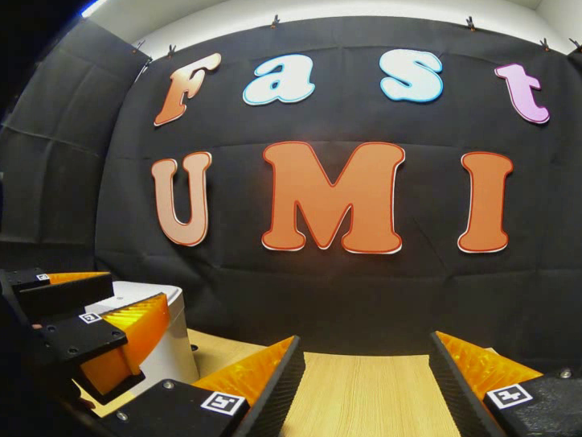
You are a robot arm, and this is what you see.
(1) Depth reading at the point at (329,150)? Answer in a sentence.
Solution: The point at (329,150) has a depth from the camera of 60.8 centimeters.
(2) Depth reading at the point at (526,65)? Answer in a sentence.
Solution: The point at (526,65) has a depth from the camera of 41.3 centimeters.
(3) Depth reading at the point at (191,102)? Answer in a sentence.
Solution: The point at (191,102) has a depth from the camera of 77.1 centimeters.
(4) Depth reading at the point at (481,343)? Answer in a sentence.
Solution: The point at (481,343) has a depth from the camera of 50.5 centimeters.
(5) Depth reading at the point at (137,212)? Answer in a sentence.
Solution: The point at (137,212) has a depth from the camera of 84.3 centimeters.
(6) Depth reading at the point at (395,314)? Answer in a sentence.
Solution: The point at (395,314) has a depth from the camera of 58.3 centimeters.
